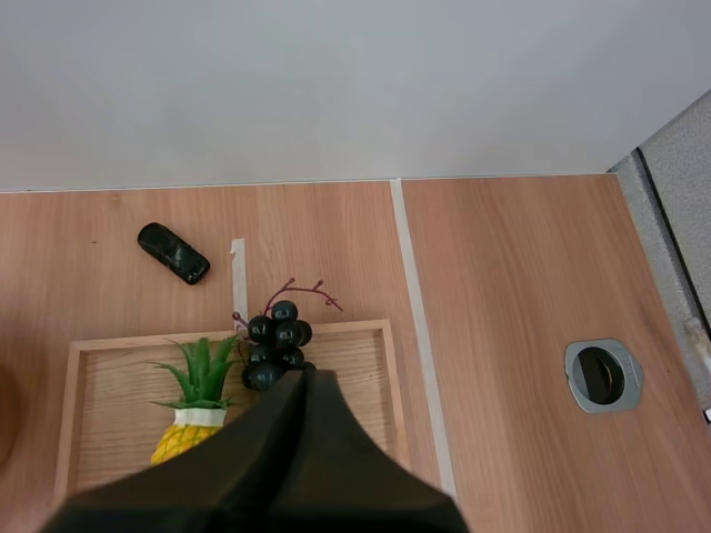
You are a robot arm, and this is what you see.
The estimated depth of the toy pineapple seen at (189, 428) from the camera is 30.0 cm.
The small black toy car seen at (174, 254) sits 37.8 cm from the camera.
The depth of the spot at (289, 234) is 42.2 cm.
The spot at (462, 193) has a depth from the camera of 46.4 cm.
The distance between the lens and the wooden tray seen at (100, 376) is 34.8 cm.
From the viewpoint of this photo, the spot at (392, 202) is 44.9 cm away.
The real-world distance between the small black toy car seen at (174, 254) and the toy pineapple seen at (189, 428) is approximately 15.3 cm.
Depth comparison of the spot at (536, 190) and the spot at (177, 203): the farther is the spot at (536, 190).
